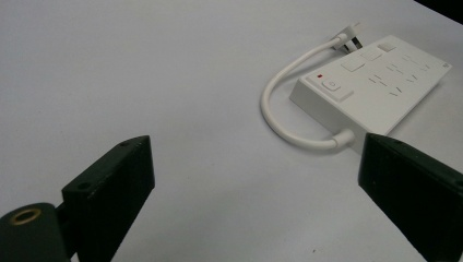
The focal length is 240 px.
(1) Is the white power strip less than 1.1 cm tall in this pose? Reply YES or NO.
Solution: NO
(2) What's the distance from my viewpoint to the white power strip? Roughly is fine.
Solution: Approximately 22 cm.
